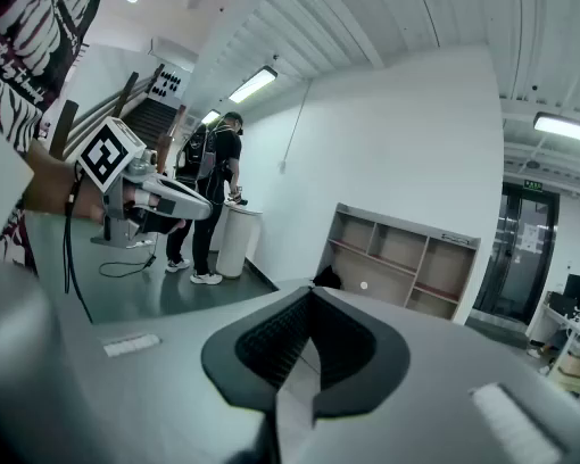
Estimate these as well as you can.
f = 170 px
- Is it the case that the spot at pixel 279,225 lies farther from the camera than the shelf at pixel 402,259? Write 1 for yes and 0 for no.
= 1
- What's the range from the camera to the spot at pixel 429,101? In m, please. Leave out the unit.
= 0.775
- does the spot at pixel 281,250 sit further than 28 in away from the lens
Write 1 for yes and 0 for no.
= 1
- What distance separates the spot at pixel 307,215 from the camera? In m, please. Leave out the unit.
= 1.533
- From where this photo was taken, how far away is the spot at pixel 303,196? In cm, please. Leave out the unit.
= 161.1
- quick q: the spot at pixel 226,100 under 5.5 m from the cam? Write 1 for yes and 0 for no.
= 1
